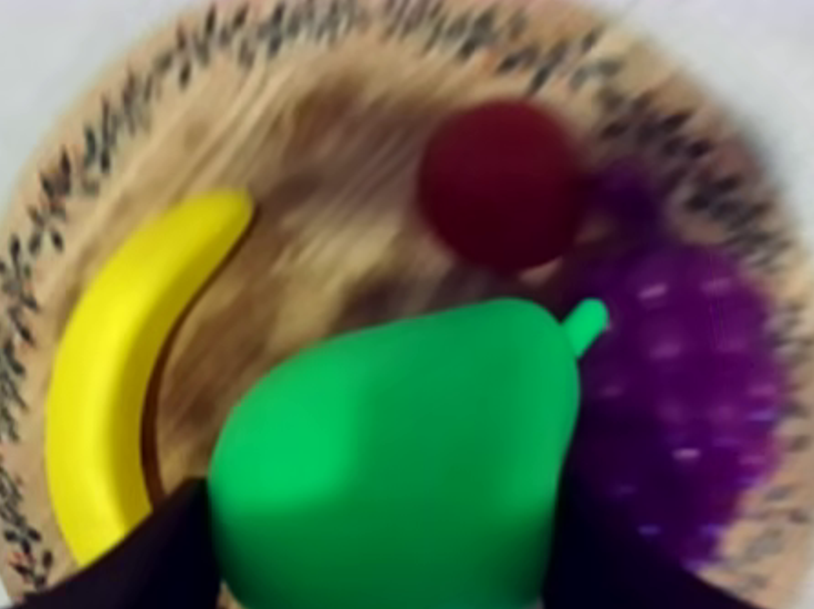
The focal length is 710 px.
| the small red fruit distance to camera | 0.175 metres |
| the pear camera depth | 0.106 metres |
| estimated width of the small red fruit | 0.045 metres |
